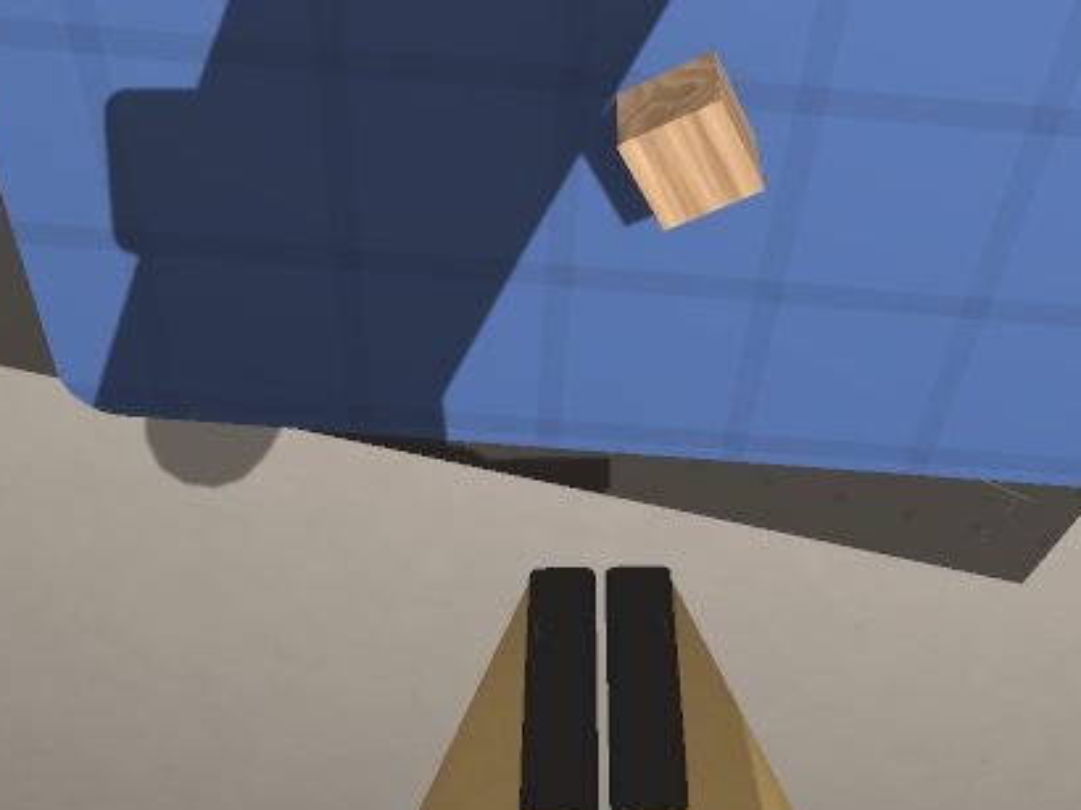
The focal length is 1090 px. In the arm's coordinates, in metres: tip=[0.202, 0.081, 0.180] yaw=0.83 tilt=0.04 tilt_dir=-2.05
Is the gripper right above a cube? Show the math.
Cube: pixel (689, 141)
Where the gripper would land: (616, 62)
Error right in the image ≈ 0.015 m
Error up in the image ≈ -0.006 m
Image right, in the arm's axes = (cos(yaw), sin(yaw)) = (cos(0.83), sin(0.83)) = (0.675, 0.738)
Image up, in the arm's axes = (-sin(yaw), cos(yaw)) = (-0.738, 0.675)
Move = error right * image right + error up * image up = 0.015 * (0.675, 0.738) + (-0.006) * (-0.738, 0.675) = (0.015, 0.007) m
Target = tip + move = (0.202, 0.081) + (0.015, 0.007) = (0.217, 0.088) m
Distance to move = sqrt(0.015^2 + 0.007^2) = 0.017 m
Lined up (within 0.02 m)? 0.017 < 0.02, so yes
